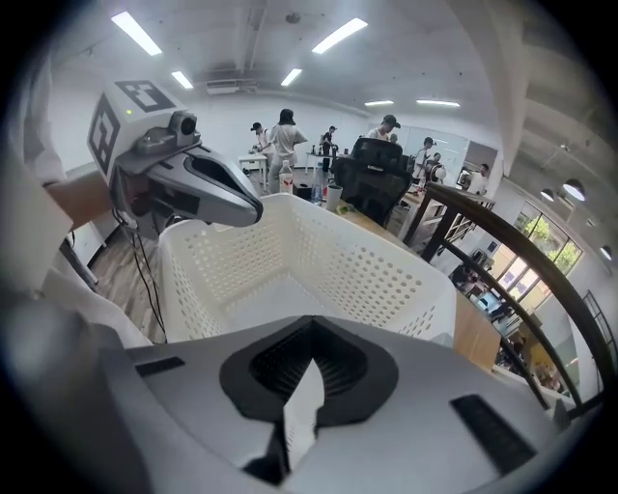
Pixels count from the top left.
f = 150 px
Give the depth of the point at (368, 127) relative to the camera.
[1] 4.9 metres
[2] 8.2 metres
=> 1
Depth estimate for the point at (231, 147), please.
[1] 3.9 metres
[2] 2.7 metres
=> 1
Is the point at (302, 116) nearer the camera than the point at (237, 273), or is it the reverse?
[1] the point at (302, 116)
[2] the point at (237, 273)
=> 2
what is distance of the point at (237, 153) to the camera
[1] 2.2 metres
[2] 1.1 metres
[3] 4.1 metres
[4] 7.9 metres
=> 3
